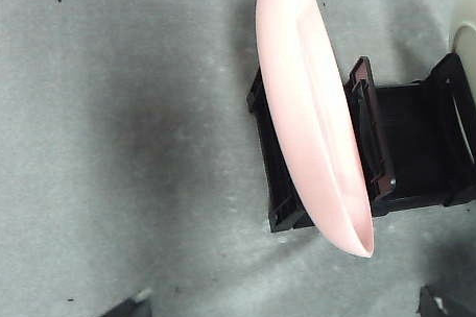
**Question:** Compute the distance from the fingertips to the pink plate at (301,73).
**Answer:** 13.9 cm.

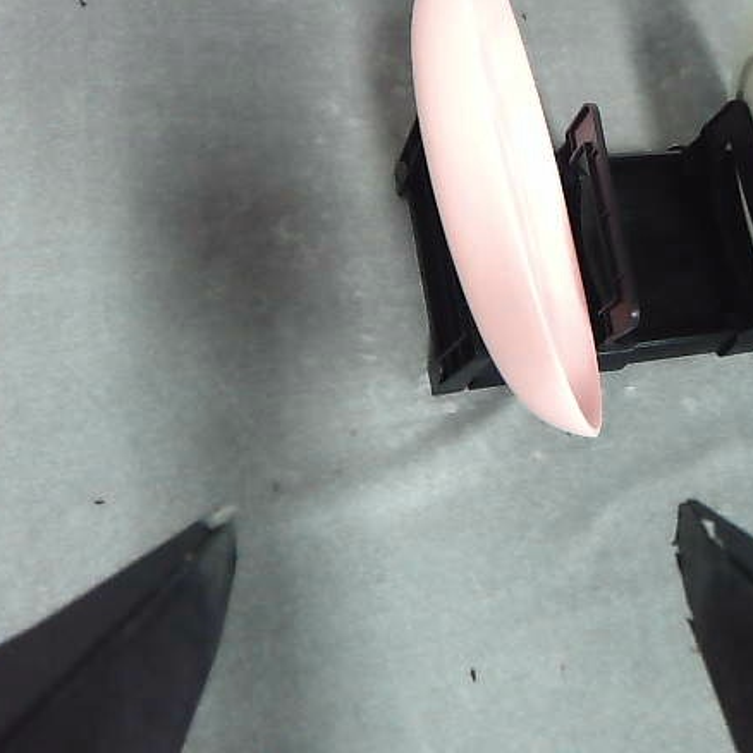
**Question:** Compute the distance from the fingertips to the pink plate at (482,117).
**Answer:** 14.3 cm.

